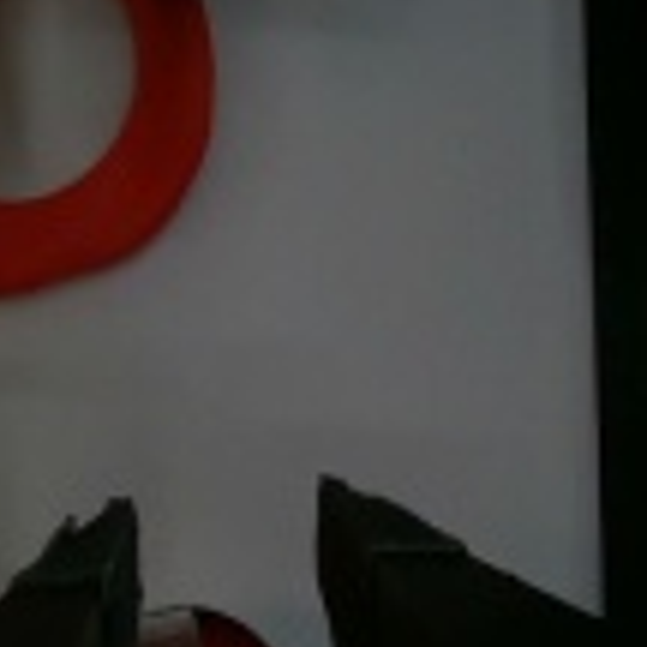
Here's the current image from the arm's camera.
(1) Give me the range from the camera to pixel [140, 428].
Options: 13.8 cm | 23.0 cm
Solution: 23.0 cm
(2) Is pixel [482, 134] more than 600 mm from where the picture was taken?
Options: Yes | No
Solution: No
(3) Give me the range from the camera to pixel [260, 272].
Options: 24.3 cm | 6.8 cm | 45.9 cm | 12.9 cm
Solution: 24.3 cm
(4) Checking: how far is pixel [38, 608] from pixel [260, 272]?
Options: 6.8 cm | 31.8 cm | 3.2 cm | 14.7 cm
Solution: 14.7 cm
